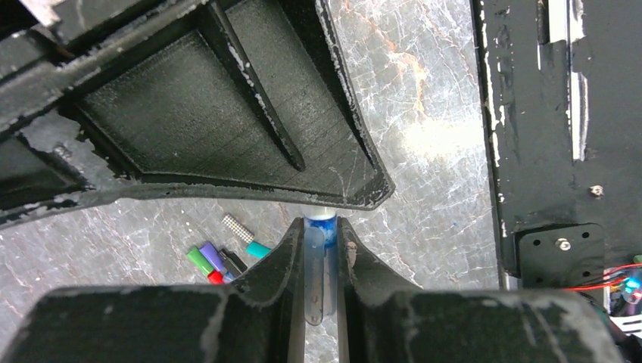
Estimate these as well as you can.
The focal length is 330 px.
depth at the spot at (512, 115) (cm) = 27
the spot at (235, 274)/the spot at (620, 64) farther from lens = spot at (235, 274)
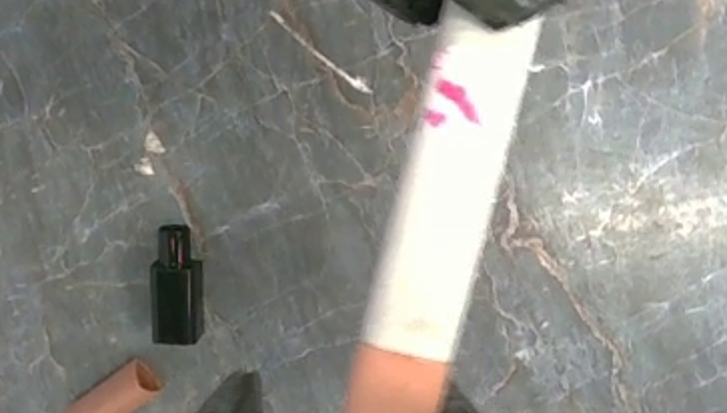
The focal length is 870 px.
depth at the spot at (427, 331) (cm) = 11
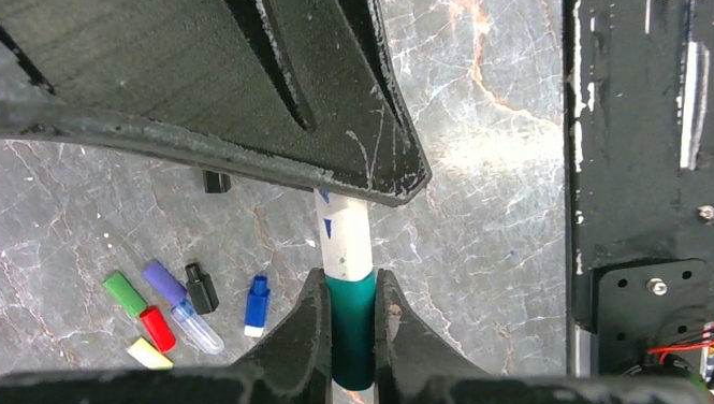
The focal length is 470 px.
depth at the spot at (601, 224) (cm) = 29
